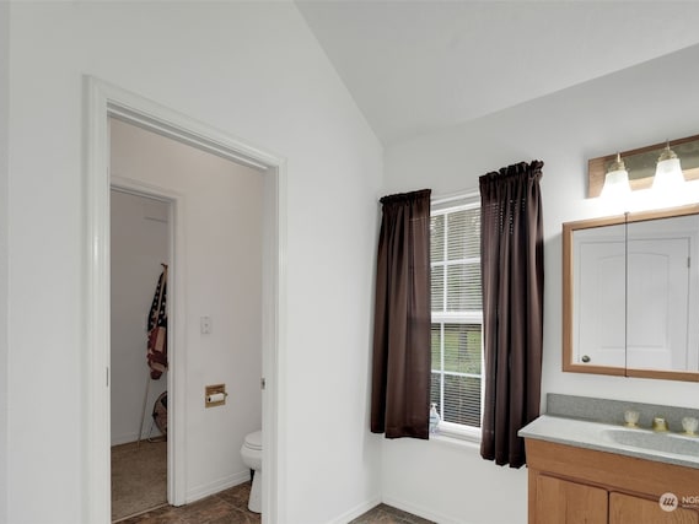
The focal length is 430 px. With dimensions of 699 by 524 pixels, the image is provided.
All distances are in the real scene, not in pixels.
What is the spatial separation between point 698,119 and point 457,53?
116cm

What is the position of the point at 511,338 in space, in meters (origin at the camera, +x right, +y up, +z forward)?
(0.86, -0.41, 2.27)

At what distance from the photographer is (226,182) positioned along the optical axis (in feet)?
10.7

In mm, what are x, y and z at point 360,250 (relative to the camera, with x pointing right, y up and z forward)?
(75, 73, 2827)

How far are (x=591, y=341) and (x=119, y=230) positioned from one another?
166 inches

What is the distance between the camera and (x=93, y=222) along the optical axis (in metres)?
1.51

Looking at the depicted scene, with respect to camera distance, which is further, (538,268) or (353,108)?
(353,108)

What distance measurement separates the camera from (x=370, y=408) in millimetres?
2855

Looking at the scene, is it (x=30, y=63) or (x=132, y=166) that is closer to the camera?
(x=30, y=63)

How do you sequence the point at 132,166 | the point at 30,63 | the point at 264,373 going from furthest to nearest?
1. the point at 132,166
2. the point at 264,373
3. the point at 30,63

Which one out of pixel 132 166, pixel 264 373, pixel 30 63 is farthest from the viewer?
pixel 132 166

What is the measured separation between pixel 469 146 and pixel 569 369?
139 centimetres

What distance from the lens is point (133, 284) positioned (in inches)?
174

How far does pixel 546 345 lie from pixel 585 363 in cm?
21

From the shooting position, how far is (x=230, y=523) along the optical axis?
103 inches

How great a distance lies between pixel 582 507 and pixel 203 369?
236 cm

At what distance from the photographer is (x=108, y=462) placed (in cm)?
155

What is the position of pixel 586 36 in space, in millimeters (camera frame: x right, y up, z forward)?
(1116, 1063, 2002)

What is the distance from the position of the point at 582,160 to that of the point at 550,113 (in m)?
0.32

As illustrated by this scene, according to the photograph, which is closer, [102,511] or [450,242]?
[102,511]

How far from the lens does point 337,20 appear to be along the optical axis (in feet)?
7.72

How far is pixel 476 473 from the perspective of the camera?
2473 millimetres

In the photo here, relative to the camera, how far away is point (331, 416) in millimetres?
2540
